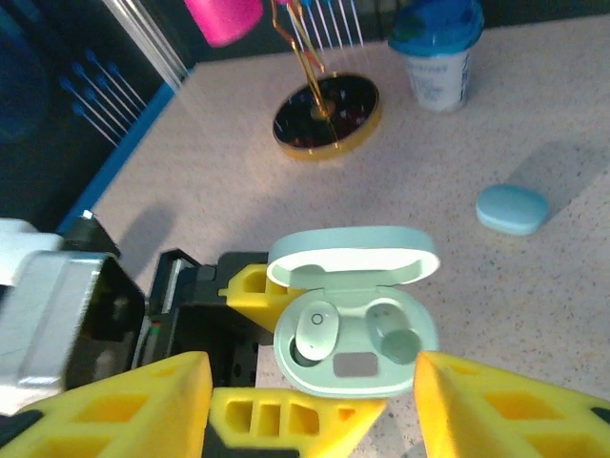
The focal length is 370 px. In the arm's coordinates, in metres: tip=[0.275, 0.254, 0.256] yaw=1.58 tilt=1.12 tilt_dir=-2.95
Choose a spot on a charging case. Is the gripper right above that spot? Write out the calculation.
Charging case: pixel (357, 358)
Going straight down, the gripper lands at: (360, 408)
Gap right in the image ~ 0.002 m
Gap up in the image ~ 0.015 m
Image right, in the arm's axes = (cos(yaw), sin(yaw)) = (cos(1.58), sin(1.58)) = (-0.009, 1.000)
Image up, in the arm's axes = (-sin(yaw), cos(yaw)) = (-1.000, -0.009)
Move = gap right * image right + gap up * image up = 0.002 * (-0.009, 1.000) + 0.015 * (-1.000, -0.009) = (-0.015, 0.002) m
Target = tip + move = (0.275, 0.254) + (-0.015, 0.002) = (0.260, 0.256) m
Length of the move = sqrt((-0.015)**2 + 0.002**2) = 0.015 m
Lined up (within 0.02 m)? 0.015 < 0.02, so yes
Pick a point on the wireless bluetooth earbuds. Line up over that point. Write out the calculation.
Wireless bluetooth earbuds: pixel (316, 332)
Going straight down, the gripper lands at: (360, 408)
Gap right in the image ~ -0.011 m
Gap up in the image ~ 0.024 m
Image right, in the arm's axes = (cos(yaw), sin(yaw)) = (cos(1.58), sin(1.58)) = (-0.009, 1.000)
Image up, in the arm's axes = (-sin(yaw), cos(yaw)) = (-1.000, -0.009)
Move = gap right * image right + gap up * image up = -0.011 * (-0.009, 1.000) + 0.024 * (-1.000, -0.009) = (-0.024, -0.011) m
Target = tip + move = (0.275, 0.254) + (-0.024, -0.011) = (0.251, 0.243) m
Length of the move = sqrt((-0.024)**2 + (-0.011)**2) = 0.026 m
Lined up to begin with (within 0.02 m)? 0.026 >= 0.02, so no
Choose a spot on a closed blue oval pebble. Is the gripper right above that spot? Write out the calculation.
Closed blue oval pebble: pixel (512, 208)
Going straight down, the gripper lands at: (360, 408)
Gap right in the image ~ 0.115 m
Gap up in the image ~ 0.187 m
Image right, in the arm's axes = (cos(yaw), sin(yaw)) = (cos(1.58), sin(1.58)) = (-0.009, 1.000)
Image up, in the arm's axes = (-sin(yaw), cos(yaw)) = (-1.000, -0.009)
Move = gap right * image right + gap up * image up = 0.115 * (-0.009, 1.000) + 0.187 * (-1.000, -0.009) = (-0.188, 0.113) m
Target = tip + move = (0.275, 0.254) + (-0.188, 0.113) = (0.087, 0.367) m
Length of the move = sqrt((-0.188)**2 + 0.113**2) = 0.219 m
Lined up (within 0.02 m)? 0.219 >= 0.02, so no
